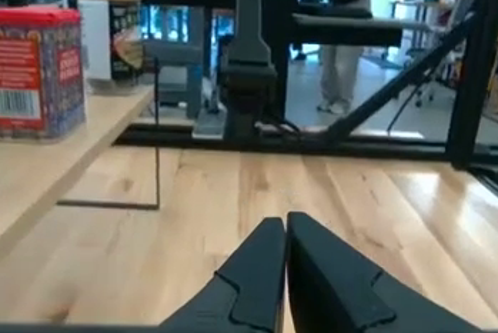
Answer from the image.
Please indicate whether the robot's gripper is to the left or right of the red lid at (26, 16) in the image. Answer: right
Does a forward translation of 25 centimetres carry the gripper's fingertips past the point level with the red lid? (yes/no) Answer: yes
